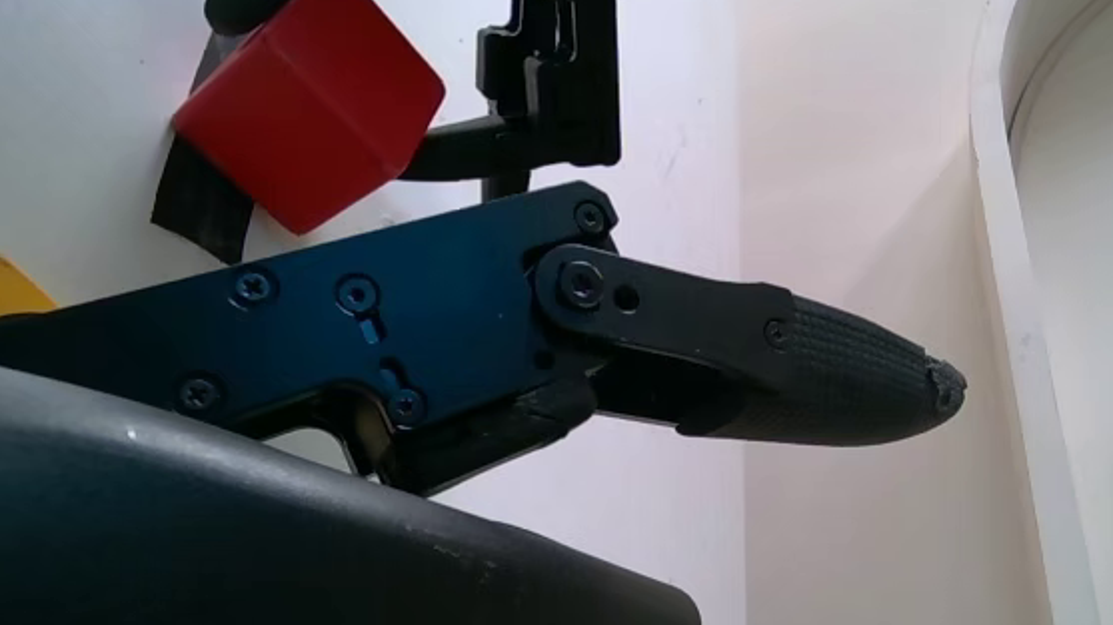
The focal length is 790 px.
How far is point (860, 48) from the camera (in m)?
0.954
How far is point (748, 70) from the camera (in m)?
0.977
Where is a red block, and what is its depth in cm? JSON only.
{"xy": [314, 112], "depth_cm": 20.8}
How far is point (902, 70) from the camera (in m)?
0.932
